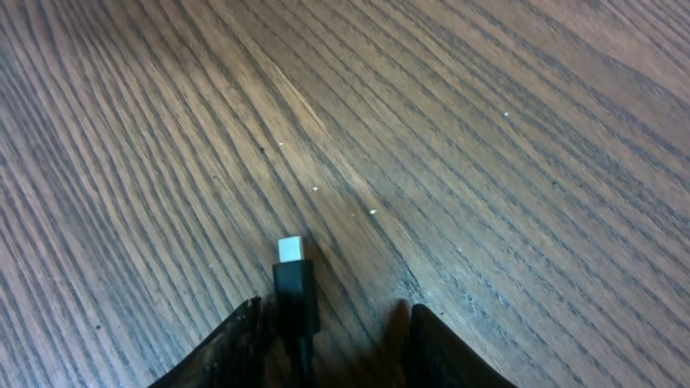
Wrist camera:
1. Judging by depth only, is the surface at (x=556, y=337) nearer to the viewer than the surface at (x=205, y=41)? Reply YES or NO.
YES
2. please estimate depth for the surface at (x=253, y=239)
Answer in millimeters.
107 millimetres
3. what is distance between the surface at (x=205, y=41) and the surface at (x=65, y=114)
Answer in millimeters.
53 millimetres
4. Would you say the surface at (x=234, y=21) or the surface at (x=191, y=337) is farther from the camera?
the surface at (x=234, y=21)
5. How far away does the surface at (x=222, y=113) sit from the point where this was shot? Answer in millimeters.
118 millimetres
